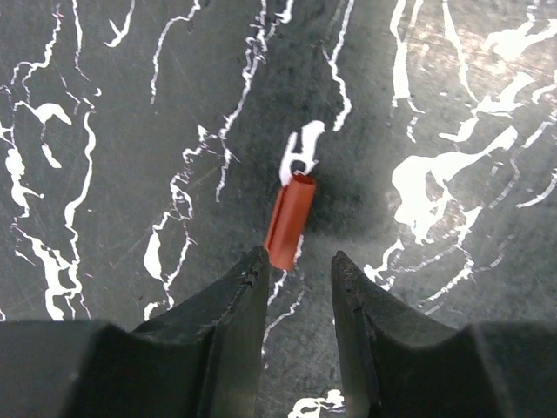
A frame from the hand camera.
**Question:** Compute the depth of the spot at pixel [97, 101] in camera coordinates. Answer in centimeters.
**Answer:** 16.0

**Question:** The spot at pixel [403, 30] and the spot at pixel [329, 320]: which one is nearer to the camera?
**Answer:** spot at pixel [403, 30]

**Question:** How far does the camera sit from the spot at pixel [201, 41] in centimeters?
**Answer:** 14.3

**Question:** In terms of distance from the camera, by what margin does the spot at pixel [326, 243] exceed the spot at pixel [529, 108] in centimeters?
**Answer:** 3.8

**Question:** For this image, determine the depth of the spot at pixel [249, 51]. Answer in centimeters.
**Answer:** 14.1

